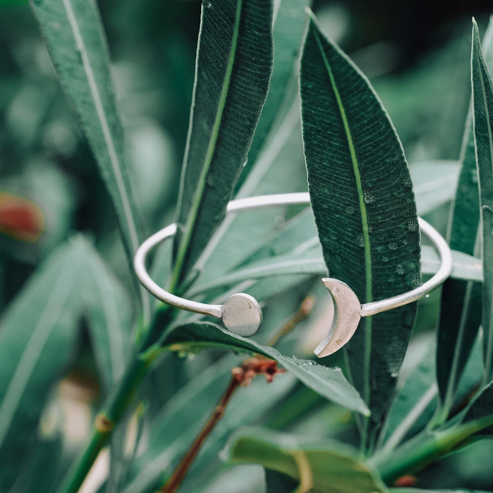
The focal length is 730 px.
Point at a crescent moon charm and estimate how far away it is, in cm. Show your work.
Position in the image: (341, 317)
Edges: (331, 353), (345, 283)
Size in the image = sqrt((345 - 331)**2 + (353 - 283)**2) = 71 px
Real size ~ 1.4 cm
Distance = focal length * real size / size in the image = 730 * 1.4 / 71 = 14.4 cm
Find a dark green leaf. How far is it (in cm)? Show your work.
Position in the image: (359, 209)
Edges: (312, 14), (374, 437)
Size in the image = sqrt((374 - 312)**2 + (437 - 14)**2) = 428 px
Real size ~ 8.0 cm
Distance = focal length * real size / size in the image = 730 * 8.0 / 428 = 13.6 cm
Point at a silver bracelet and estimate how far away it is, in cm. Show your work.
Position in the image: (341, 293)
Edges: (136, 274), (434, 289)
Size in the image = sqrt((434 - 136)**2 + (289 - 274)**2) = 298 px
Real size ~ 5.8 cm
Distance = focal length * real size / size in the image = 730 * 5.8 / 298 = 14.2 cm
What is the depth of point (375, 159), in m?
0.132
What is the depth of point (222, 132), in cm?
14.3
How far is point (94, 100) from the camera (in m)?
0.171
